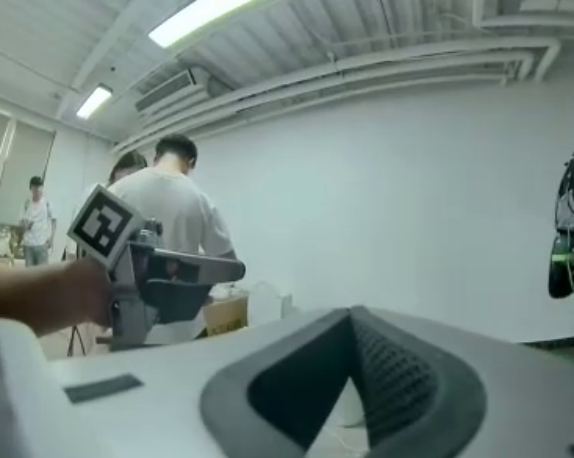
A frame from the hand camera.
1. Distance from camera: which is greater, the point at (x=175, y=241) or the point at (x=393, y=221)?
The point at (x=393, y=221) is the more distant one.
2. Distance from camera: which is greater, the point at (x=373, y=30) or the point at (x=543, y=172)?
The point at (x=373, y=30) is the more distant one.
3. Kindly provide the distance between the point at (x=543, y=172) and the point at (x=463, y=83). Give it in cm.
They're about 101 centimetres apart.
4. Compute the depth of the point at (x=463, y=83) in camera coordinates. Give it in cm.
The camera is 137 centimetres from the point at (x=463, y=83).
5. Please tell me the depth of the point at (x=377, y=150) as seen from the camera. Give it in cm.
Maybe 179 centimetres.
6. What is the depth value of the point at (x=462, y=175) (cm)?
Estimated at 141 centimetres.
